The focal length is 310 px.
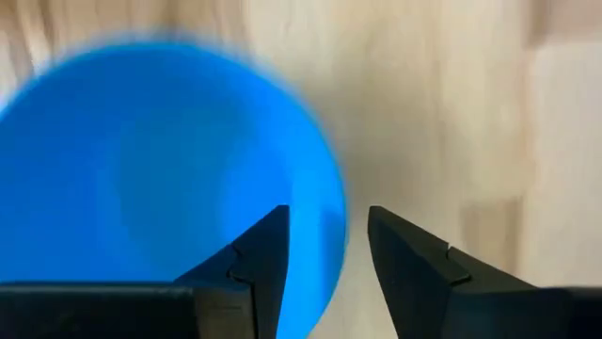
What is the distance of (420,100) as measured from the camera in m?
0.136

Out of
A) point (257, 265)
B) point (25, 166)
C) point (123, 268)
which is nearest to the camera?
point (257, 265)

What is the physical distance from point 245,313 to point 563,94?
165 mm

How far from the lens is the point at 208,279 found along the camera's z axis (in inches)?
2.33

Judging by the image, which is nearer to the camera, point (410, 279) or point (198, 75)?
point (410, 279)

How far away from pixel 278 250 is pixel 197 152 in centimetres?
7.7

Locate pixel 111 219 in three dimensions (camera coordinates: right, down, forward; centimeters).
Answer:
(-8.8, 2.2, 13.8)

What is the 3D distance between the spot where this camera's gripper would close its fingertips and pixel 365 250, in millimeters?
44

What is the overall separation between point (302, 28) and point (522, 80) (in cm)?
10.1

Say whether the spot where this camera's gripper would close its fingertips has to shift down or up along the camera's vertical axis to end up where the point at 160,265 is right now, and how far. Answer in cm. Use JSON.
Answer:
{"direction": "down", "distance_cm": 2.5}

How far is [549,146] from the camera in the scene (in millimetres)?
140

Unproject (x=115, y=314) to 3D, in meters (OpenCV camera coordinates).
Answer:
(-0.021, 0.016, 0.034)

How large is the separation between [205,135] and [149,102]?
0.026m

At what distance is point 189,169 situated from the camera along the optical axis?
14.0cm

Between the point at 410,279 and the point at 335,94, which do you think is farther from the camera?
the point at 335,94

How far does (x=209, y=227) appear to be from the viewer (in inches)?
5.67

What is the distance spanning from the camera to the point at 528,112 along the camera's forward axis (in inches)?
5.41

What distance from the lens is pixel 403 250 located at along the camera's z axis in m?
0.076

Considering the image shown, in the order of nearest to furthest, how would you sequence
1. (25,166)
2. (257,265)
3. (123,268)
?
(257,265) → (25,166) → (123,268)

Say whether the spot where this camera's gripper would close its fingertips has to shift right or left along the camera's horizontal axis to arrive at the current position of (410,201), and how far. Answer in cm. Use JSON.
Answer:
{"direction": "right", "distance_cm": 4.0}

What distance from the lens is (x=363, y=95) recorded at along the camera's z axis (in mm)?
135

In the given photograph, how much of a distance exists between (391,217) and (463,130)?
72 millimetres

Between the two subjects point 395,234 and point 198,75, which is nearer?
point 395,234

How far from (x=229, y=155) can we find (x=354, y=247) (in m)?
0.072

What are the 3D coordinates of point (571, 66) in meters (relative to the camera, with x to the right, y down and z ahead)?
(0.120, -0.048, 0.135)

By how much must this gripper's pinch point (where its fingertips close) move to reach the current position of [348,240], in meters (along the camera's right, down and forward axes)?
(0.011, 0.013, 0.034)

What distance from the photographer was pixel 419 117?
0.137m
